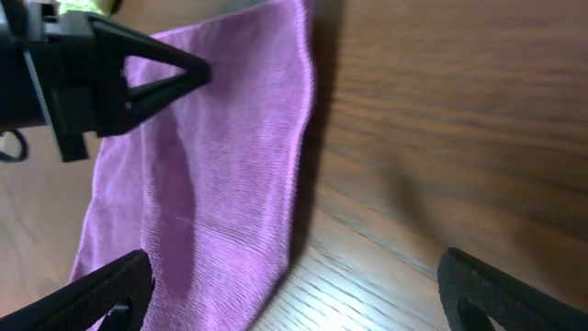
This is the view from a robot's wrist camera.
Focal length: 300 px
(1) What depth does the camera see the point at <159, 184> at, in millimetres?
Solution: 255
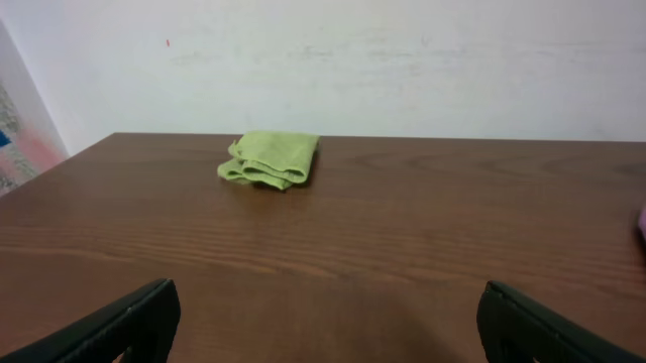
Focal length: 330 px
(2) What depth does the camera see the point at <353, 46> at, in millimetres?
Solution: 573
